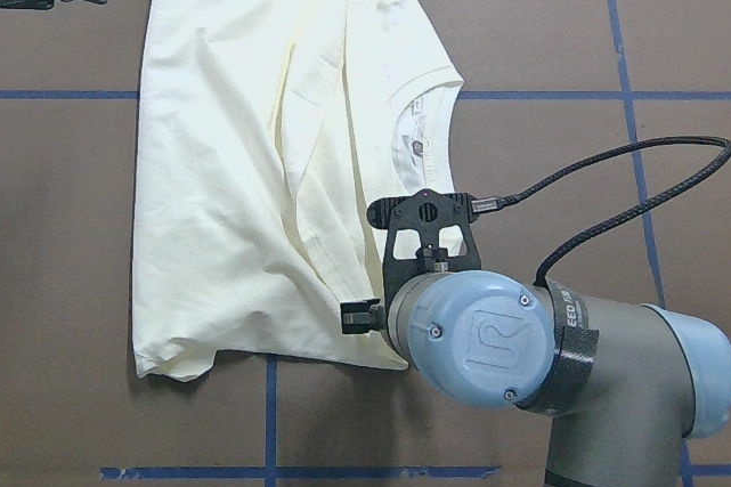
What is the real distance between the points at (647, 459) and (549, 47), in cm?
57.8
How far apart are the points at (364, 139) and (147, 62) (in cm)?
25.9
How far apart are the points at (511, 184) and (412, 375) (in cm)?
23.3
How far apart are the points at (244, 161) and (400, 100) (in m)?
0.190
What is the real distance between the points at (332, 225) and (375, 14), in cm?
26.3
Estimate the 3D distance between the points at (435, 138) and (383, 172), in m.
0.077
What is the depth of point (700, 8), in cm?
94.3
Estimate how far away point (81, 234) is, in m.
0.840
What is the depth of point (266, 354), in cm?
79.3
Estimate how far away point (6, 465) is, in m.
0.758
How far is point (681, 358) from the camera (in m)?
0.469
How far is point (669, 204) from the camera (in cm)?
85.9
